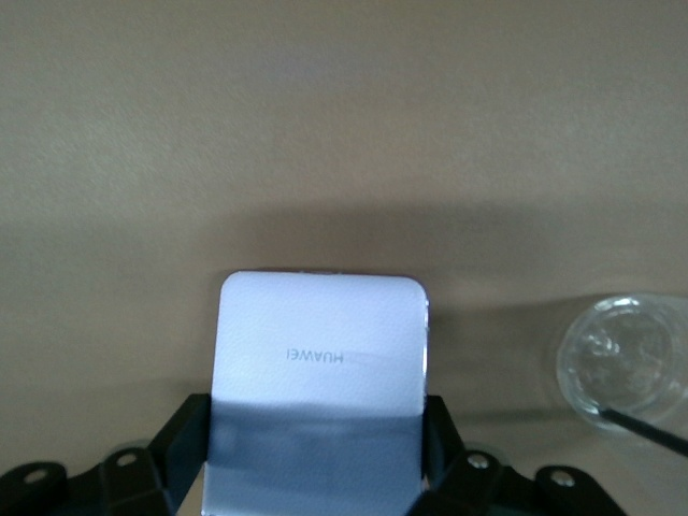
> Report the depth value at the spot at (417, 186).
16.3 cm.
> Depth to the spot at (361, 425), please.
13.6 cm.
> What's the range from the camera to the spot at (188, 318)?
16.4 cm.
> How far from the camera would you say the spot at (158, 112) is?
15.2 cm.
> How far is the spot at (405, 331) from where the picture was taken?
14.0 cm.
